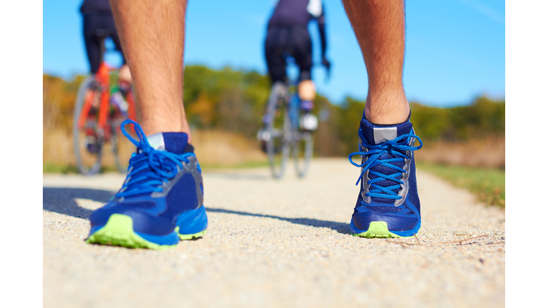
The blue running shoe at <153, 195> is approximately 12.4 cm in width.
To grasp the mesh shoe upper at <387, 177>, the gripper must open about 8.5 cm.
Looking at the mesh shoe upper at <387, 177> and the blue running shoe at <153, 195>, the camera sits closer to the blue running shoe.
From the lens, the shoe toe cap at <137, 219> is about 63.4 cm away.
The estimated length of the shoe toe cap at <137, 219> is 10.3 cm.
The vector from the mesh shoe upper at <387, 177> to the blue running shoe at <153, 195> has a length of 35.7 cm.
